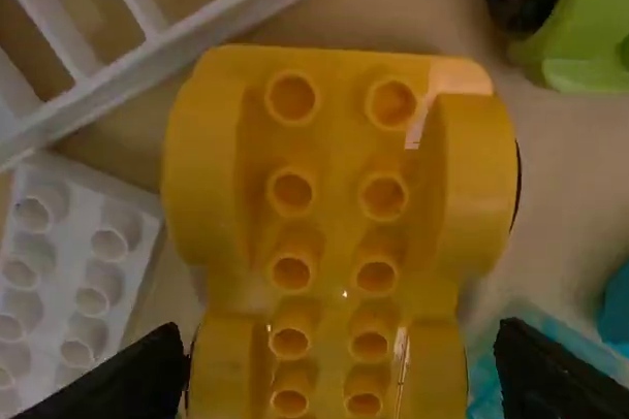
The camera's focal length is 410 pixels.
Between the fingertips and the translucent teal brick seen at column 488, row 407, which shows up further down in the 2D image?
The translucent teal brick seen at column 488, row 407
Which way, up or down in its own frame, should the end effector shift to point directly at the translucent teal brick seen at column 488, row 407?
Down
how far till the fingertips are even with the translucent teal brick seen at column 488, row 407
About 0.005 metres
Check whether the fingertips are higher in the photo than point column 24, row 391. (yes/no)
Yes
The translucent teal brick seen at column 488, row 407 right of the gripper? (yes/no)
Yes
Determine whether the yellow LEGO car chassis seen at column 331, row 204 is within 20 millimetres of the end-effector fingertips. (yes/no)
No
